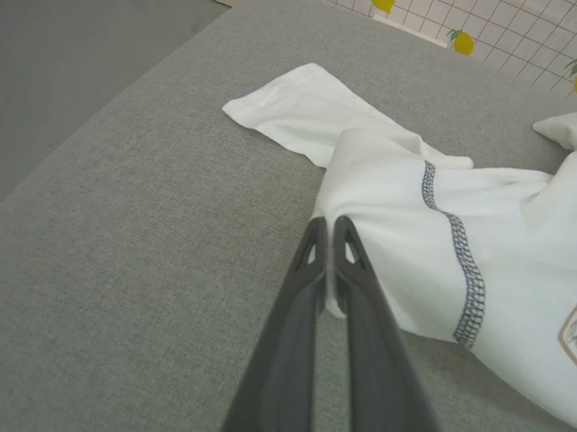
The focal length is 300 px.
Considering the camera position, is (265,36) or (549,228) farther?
(265,36)

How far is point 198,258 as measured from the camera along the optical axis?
0.198 metres

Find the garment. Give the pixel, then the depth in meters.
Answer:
(537,240), 0.186 meters

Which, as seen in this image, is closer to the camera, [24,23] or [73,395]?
[73,395]

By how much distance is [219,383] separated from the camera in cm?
16.5

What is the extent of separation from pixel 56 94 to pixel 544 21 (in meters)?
1.220

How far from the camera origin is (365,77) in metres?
0.298

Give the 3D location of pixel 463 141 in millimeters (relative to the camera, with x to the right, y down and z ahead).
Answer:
(162, -69, 255)

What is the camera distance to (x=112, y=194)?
22.2 centimetres

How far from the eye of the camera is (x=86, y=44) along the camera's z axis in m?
0.884

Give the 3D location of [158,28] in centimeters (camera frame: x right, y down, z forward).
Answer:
(-41.0, -59.7, 94.1)

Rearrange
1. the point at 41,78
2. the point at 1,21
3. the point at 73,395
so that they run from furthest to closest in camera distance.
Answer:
the point at 1,21 → the point at 41,78 → the point at 73,395

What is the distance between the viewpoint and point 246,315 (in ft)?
0.596

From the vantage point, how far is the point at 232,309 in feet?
0.602

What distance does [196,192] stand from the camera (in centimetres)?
22.4

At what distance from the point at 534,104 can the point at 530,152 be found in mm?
96

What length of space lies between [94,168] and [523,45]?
93.9 centimetres

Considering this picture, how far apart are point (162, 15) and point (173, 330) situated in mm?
1134
